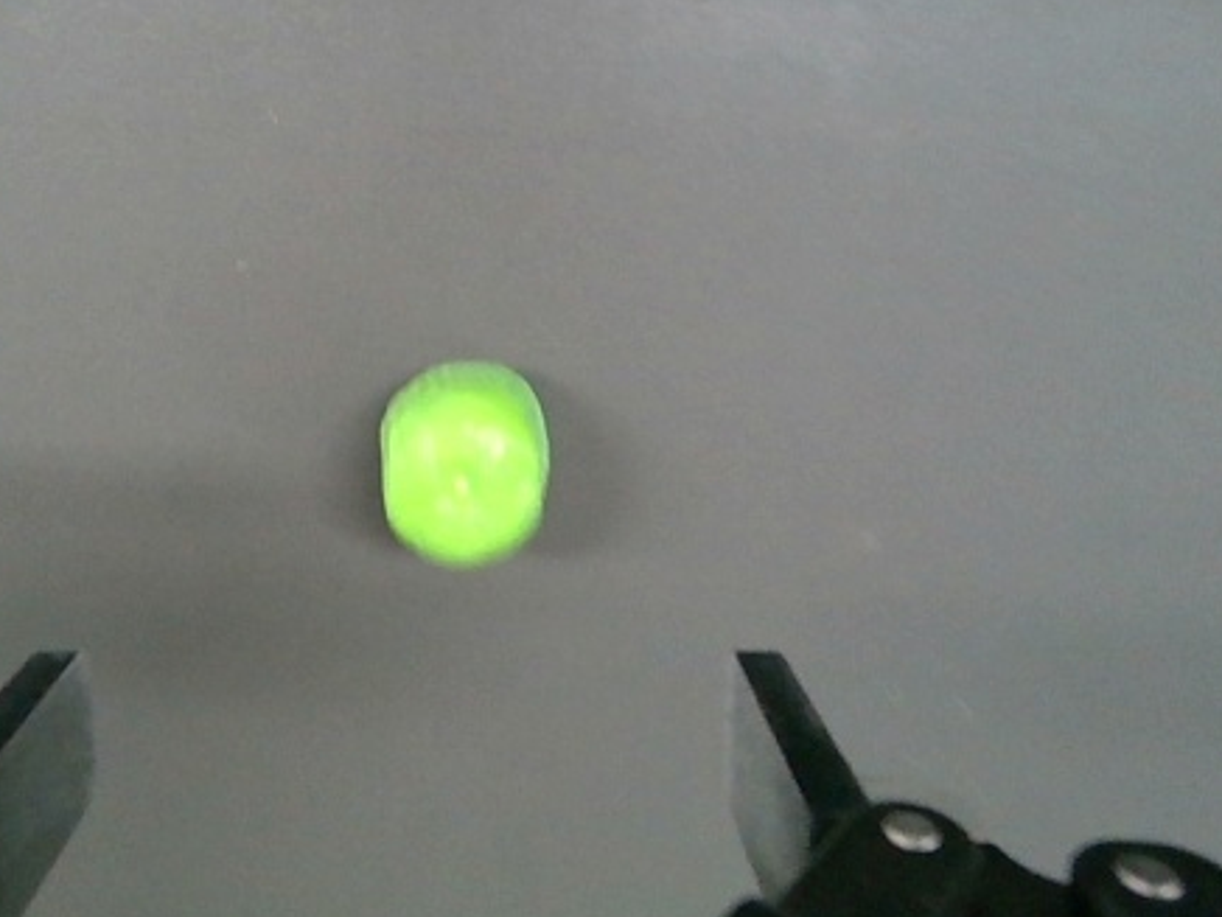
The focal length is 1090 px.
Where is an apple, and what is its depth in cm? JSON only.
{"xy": [463, 464], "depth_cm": 38.9}
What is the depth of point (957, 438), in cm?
46.2
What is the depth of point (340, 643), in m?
0.481
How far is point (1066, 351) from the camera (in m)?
0.456
